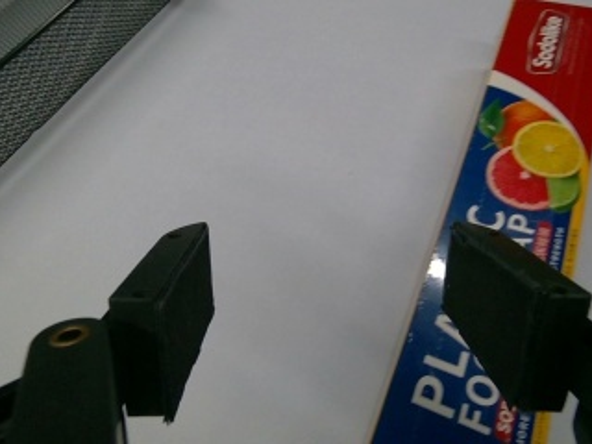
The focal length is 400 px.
Is the spot at [359, 374] nearer the camera than the spot at [23, 111] is? -> Yes.
Tell which is farther away: the spot at [537, 165] or the spot at [296, 86]. -> The spot at [296, 86].
From the camera's point of view, is the spot at [330, 319] or the spot at [431, 41] farther away? -> The spot at [431, 41].
Please report the distance between the lens and the spot at [287, 211]. In millimetres, please. -> 245 mm.
Quick check: how far is the spot at [287, 211] from the spot at [537, 165] in millimetres? -> 136 mm.
